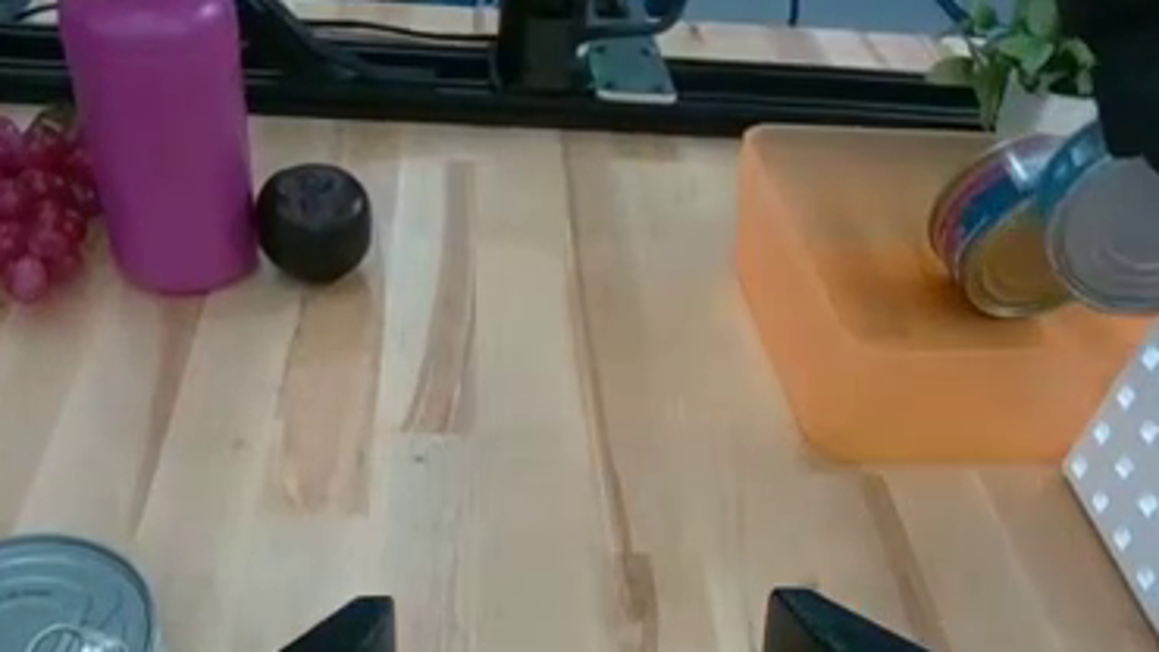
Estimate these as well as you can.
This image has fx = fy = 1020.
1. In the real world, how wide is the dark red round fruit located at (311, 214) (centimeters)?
5.3
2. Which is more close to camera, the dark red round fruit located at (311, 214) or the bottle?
bottle
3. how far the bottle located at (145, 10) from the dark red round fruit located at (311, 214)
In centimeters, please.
11.0
